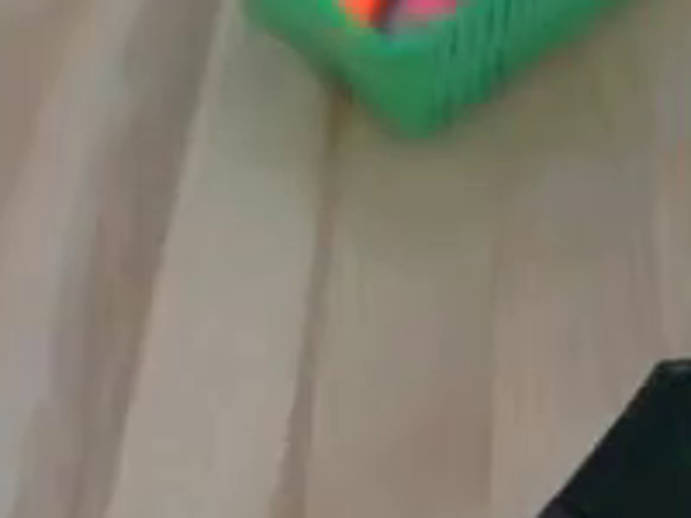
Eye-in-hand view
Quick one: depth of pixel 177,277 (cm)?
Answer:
approximately 33.1 cm
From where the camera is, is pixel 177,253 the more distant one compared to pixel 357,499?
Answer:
yes
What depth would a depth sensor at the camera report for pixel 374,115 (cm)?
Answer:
approximately 35.6 cm
